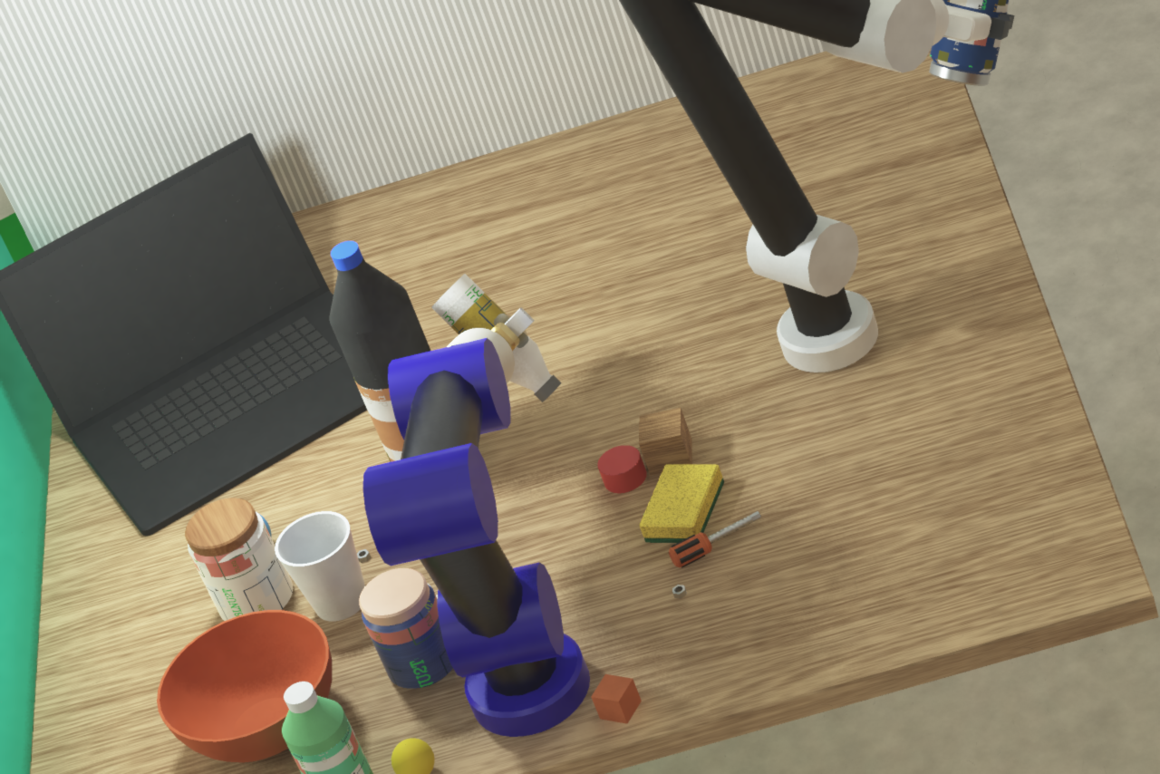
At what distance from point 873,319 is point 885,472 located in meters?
0.226

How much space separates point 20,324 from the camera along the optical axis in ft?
12.086

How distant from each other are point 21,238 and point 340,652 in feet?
6.893

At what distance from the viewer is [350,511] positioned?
349.8 centimetres

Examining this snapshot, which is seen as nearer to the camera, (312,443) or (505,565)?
(505,565)

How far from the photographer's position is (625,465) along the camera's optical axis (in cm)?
337.7

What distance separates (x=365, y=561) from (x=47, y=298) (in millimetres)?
552

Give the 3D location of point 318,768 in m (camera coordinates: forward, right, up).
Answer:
(3.098, -0.255, -0.371)

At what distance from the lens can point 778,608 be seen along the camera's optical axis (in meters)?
3.178

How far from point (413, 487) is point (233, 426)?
800mm

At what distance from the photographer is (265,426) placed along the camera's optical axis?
3.644 metres

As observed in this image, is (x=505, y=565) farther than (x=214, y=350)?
No

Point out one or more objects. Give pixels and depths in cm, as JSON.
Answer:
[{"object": "cube", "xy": [616, 699], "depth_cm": 309.8}, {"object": "screwdriver", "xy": [703, 543], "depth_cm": 325.7}]

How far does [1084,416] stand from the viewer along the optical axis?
3.267 meters

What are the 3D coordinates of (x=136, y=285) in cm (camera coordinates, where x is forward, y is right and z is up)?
(372.6, -52.0, 11.8)

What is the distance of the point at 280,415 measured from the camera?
11.983 ft

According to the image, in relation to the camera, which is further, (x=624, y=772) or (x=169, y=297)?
(x=624, y=772)

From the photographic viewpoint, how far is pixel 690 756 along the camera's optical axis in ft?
13.674
